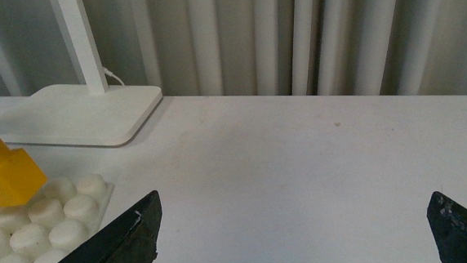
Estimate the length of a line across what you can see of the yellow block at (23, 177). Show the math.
Physical size ≈ 4.5 cm
Edge pixels: (23, 149), (23, 205)
Apparent size = 205 - 149 = 56 px
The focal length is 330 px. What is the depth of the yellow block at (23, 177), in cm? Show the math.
Depth = focal length × physical size / apparent size = 330 × 4.5 / 56 = 26.5 cm
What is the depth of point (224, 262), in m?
0.28
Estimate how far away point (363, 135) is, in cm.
44.7
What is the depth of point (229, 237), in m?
0.30
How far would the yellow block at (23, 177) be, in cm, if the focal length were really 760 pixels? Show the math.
Depth = focal length × physical size / apparent size = 760 × 4.5 / 56 = 61.1 cm
